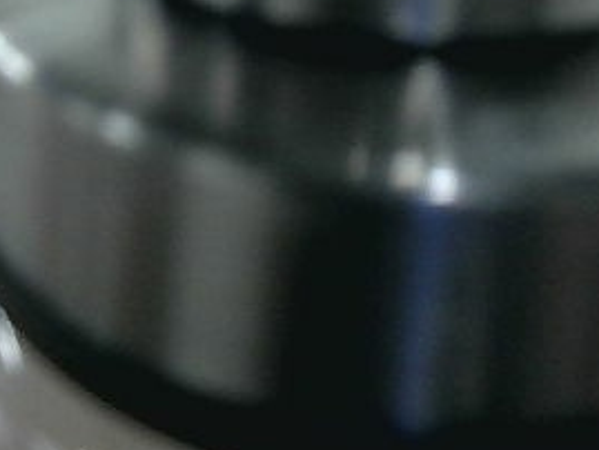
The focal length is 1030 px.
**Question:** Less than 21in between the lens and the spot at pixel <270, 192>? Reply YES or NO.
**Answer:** YES

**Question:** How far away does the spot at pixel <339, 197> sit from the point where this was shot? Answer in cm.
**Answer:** 24.7

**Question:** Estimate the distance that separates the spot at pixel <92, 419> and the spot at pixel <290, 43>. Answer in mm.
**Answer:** 117

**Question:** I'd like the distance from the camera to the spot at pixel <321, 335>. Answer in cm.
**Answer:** 25.5

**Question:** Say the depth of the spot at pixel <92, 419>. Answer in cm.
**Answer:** 26.8

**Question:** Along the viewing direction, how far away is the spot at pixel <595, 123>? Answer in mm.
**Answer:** 303

